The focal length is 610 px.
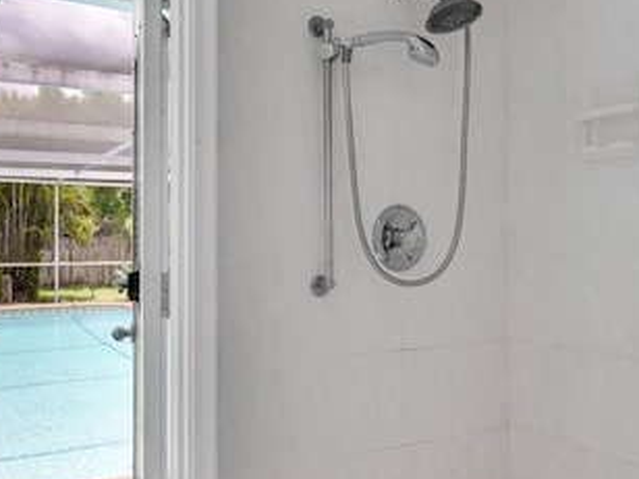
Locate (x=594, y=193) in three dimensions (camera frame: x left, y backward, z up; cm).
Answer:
(-68, -159, 11)

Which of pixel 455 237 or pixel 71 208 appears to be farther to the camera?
pixel 71 208

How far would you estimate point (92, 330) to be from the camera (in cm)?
740

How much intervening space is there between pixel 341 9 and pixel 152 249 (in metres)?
0.75

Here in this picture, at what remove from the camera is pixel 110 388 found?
471 cm

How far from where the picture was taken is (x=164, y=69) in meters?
1.35

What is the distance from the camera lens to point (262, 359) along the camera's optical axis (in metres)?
1.39

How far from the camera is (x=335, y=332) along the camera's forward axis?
4.90 ft

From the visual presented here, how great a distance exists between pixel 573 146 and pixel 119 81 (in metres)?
2.81

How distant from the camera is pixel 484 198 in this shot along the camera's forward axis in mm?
1763

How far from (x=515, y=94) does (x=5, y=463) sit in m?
3.03

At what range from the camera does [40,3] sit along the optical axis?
8.45 feet

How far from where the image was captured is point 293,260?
144cm

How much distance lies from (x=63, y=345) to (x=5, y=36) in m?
4.33

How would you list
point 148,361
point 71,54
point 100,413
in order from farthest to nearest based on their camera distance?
point 100,413 > point 71,54 > point 148,361

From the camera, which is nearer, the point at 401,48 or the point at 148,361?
the point at 148,361

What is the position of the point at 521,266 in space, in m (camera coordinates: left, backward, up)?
(-0.56, -1.77, -0.08)

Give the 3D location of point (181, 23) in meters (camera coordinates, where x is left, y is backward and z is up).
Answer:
(0.30, -1.28, 0.46)

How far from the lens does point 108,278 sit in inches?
380

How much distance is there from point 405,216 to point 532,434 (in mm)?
718

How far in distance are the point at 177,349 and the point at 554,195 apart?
107cm

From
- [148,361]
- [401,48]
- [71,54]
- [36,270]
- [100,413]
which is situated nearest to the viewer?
[148,361]

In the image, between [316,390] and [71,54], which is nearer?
[316,390]
